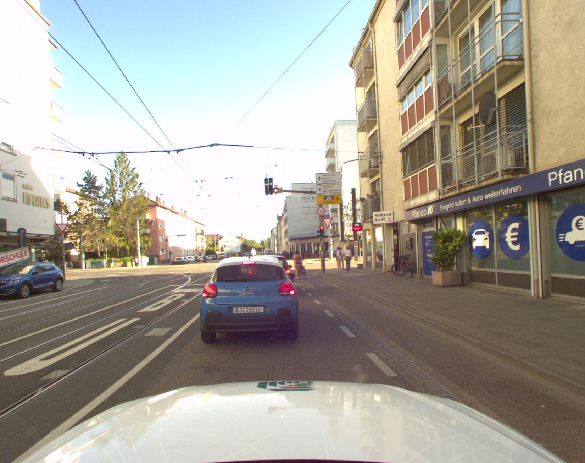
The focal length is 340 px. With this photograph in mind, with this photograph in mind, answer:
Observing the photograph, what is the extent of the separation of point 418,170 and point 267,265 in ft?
31.7

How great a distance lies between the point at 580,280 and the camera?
24.5 feet

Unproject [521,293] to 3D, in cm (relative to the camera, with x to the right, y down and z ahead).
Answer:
(589, 161, 902)

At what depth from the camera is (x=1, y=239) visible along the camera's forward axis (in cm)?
2087

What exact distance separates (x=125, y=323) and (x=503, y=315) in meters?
7.89

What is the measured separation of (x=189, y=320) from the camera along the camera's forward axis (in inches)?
307

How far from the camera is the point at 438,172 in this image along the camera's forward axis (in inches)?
471

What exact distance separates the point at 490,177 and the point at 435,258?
3350 mm

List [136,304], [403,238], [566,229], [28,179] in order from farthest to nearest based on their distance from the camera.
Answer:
[28,179] → [403,238] → [136,304] → [566,229]

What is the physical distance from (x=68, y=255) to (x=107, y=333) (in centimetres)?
6472

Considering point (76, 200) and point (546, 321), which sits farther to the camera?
point (76, 200)

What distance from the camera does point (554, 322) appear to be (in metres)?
5.93

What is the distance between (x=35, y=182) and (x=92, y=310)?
17508 mm

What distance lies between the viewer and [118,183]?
200 ft

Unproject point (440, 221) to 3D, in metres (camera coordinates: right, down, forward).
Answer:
(5.55, -0.36, 13.26)

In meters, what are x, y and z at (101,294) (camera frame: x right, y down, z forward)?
(-8.13, 2.65, 14.15)

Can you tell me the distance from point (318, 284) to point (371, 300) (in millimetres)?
6157

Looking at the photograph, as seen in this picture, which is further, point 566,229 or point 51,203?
point 51,203

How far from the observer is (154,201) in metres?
69.6

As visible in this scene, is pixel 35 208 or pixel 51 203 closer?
pixel 35 208

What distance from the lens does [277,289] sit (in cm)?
575

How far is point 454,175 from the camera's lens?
437 inches

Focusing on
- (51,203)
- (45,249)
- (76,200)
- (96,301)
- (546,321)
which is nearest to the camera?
(546,321)
